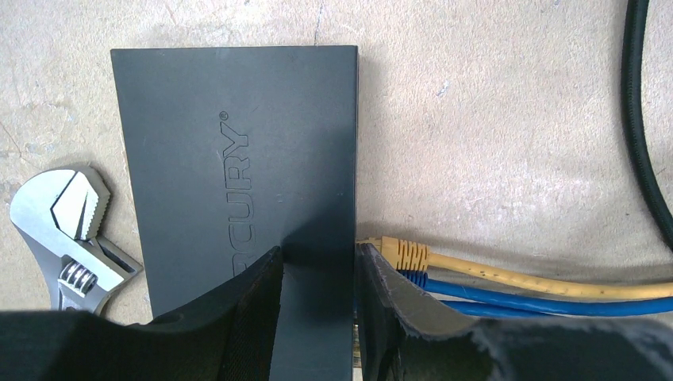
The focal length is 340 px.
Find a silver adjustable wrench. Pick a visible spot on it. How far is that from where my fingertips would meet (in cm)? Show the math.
Where the fingertips would meet: at (323, 249), depth: about 14.8 cm
Silver adjustable wrench: at (59, 202), depth: about 16.7 cm
Forward = object depth - fingertip depth = 16.7 - 14.8 = 1.9 cm
Right of the fingertips: about -13.2 cm
Down from the fingertips: about -2.0 cm
Straight-line distance = sqrt(forward^2 + right^2 + down^2) = sqrt(1.9^2 + (-13.2)^2 + (-2.0)^2) = 13.5 cm
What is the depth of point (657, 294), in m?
0.15
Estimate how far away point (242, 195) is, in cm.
14.3
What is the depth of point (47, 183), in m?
0.17
